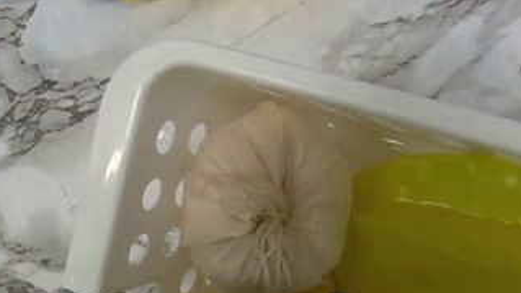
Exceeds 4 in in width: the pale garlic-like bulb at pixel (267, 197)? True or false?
False
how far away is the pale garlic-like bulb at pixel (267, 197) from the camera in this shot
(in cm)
Approximately 15.2 cm
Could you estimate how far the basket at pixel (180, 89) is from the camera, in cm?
Approximately 14.7 cm
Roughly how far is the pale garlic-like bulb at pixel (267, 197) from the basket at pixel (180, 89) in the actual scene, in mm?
Approximately 32 mm
